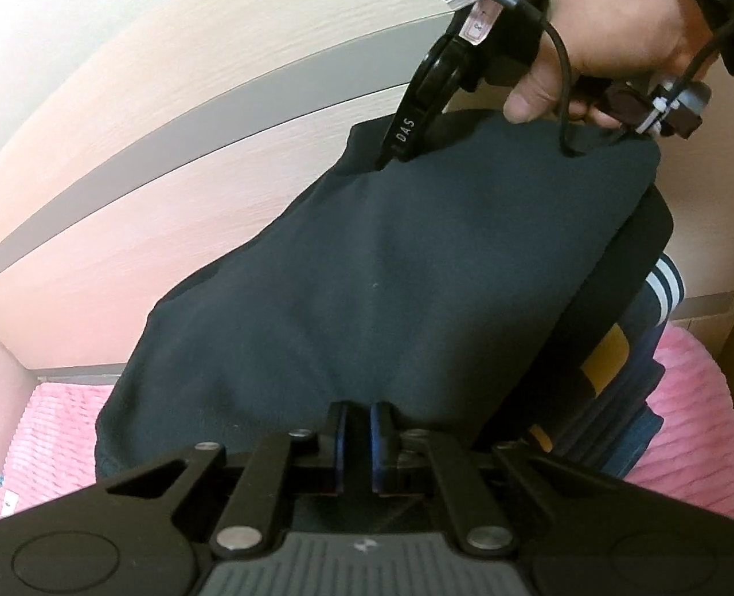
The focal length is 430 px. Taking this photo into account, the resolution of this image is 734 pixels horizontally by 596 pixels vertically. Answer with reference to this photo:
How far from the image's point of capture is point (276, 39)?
0.31 meters

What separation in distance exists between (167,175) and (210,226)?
0.260ft

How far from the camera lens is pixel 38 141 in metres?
0.41

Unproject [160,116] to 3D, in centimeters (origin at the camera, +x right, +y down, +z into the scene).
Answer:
(-20.7, -18.6, 37.5)

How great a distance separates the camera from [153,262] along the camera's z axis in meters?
0.53

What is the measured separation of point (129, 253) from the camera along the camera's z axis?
0.53m

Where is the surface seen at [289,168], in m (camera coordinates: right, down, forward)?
(-0.074, -0.125, 0.398)

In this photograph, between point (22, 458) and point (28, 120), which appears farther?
point (22, 458)

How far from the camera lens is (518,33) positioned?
181 mm

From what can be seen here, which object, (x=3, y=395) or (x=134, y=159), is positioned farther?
(x=3, y=395)

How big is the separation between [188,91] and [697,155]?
484mm

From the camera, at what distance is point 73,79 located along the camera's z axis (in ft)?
1.14

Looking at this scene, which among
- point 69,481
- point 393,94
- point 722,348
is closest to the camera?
point 393,94

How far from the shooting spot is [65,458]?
727mm

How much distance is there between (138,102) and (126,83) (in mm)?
25

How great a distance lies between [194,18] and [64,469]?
884mm

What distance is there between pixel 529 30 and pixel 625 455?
0.31 metres

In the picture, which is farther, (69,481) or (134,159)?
(69,481)

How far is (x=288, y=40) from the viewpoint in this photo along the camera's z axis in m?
0.31

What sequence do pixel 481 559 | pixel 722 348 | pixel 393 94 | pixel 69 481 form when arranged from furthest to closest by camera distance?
pixel 69 481 > pixel 722 348 > pixel 393 94 > pixel 481 559

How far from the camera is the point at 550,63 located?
186mm

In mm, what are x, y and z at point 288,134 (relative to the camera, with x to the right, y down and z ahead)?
(-72, -150, 373)

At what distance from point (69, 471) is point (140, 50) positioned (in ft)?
2.66
